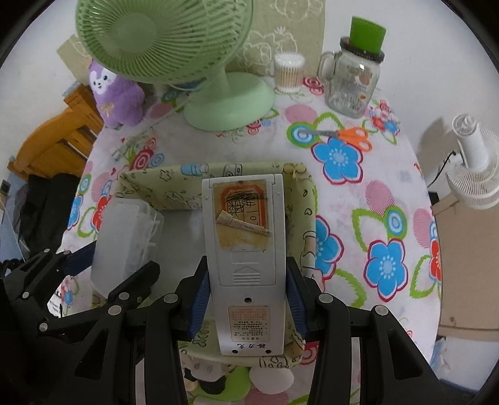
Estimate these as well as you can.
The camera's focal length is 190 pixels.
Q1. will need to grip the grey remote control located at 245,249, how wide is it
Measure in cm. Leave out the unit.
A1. 4.2

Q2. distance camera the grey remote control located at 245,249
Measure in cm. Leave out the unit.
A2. 9.9

